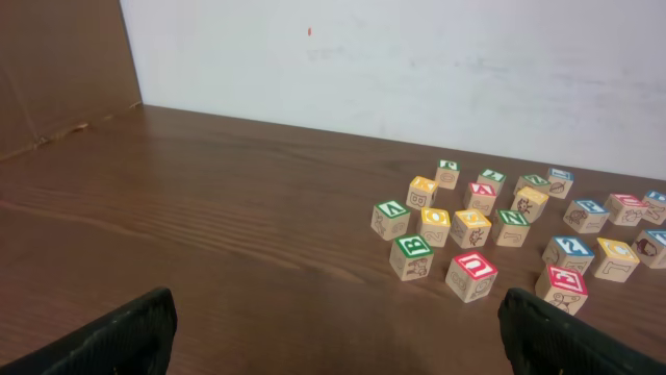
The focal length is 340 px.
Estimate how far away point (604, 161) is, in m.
0.563
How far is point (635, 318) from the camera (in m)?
0.306
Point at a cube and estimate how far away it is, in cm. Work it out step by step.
Pixel: (472, 271)
Endpoints: (453, 258), (488, 293)
Span in the image = sqrt((488 - 453)**2 + (293 - 258)**2) = 49 px
Actual span ~ 4.5 cm
Distance = focal length * actual span / span in the image = 340 * 4.5 / 49 = 31.2 cm
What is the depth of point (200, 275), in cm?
31.4
